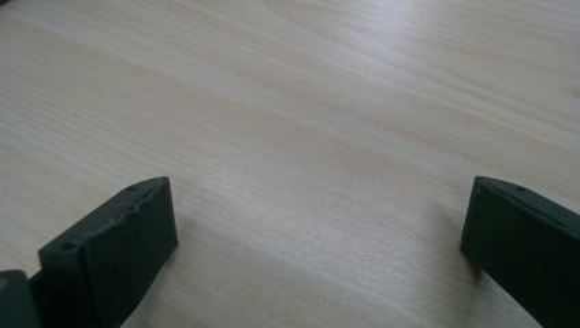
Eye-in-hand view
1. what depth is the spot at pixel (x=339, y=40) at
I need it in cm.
14.2 centimeters
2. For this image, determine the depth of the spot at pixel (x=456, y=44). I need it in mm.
140 millimeters
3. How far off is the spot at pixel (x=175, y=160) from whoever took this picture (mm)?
114 millimeters
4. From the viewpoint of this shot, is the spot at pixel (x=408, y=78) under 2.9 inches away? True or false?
False
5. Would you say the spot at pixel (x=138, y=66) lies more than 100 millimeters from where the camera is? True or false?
True
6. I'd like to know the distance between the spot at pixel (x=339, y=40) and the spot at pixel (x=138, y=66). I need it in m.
0.094 meters
